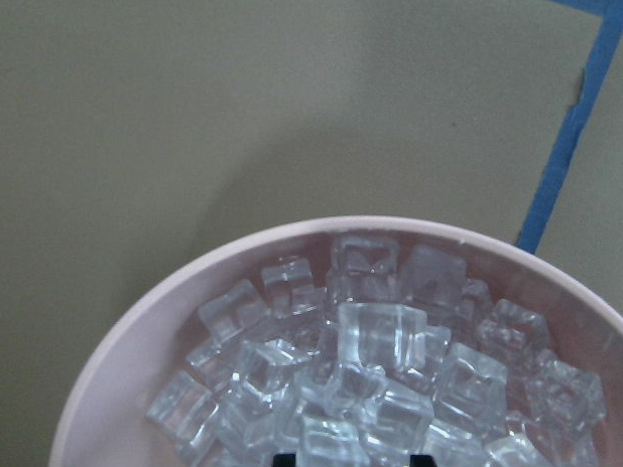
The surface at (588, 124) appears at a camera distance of 21 centimeters.
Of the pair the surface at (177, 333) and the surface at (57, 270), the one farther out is the surface at (57, 270).
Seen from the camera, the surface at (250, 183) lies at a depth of 23 centimeters.
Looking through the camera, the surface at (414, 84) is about 22 centimeters away.
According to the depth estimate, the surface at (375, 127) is 22 centimeters from the camera.
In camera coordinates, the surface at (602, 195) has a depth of 21 centimeters.
